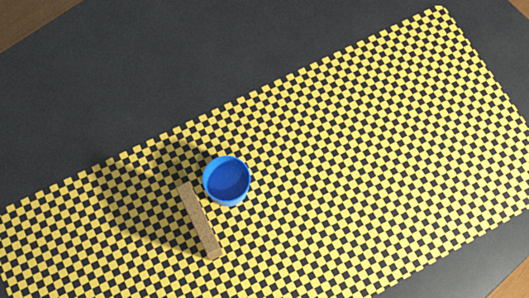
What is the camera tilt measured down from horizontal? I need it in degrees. 72 deg
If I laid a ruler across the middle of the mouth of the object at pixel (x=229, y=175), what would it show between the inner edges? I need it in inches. 2.1 inches
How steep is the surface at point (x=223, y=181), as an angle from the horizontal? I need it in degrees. 0 deg
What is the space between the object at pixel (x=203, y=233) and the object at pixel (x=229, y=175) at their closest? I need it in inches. 0.5 inches
